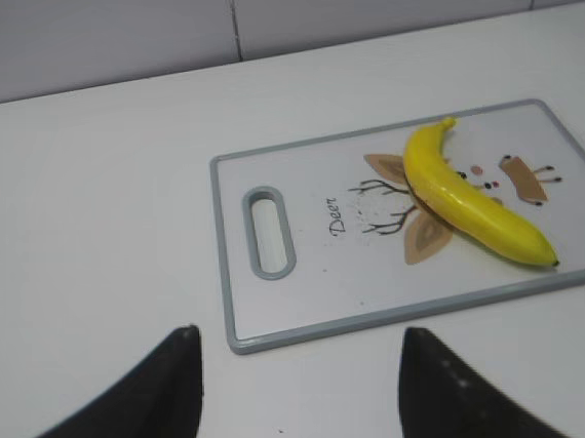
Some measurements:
How far must the fingertips go to be at the cutting board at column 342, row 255?
0.329 m.

